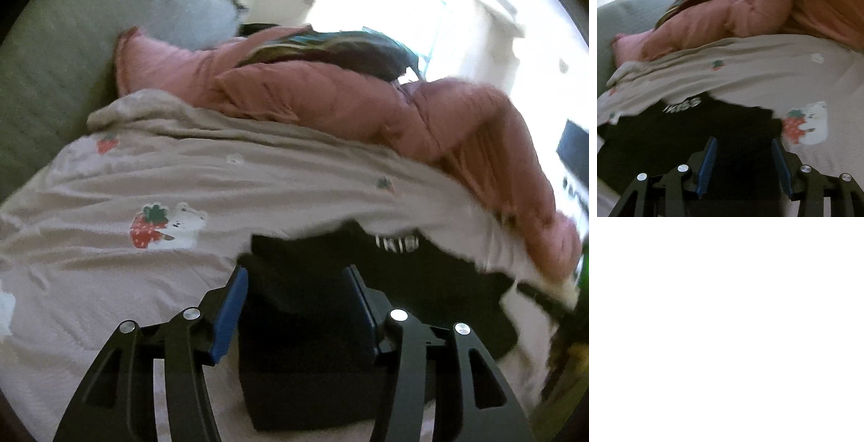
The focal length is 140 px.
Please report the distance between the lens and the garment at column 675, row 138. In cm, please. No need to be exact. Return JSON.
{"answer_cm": 24}
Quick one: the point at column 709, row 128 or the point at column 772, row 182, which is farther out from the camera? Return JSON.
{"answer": "point at column 709, row 128"}
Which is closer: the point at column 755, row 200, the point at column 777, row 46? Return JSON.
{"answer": "point at column 755, row 200"}
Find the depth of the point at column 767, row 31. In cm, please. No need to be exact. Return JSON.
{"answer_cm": 41}
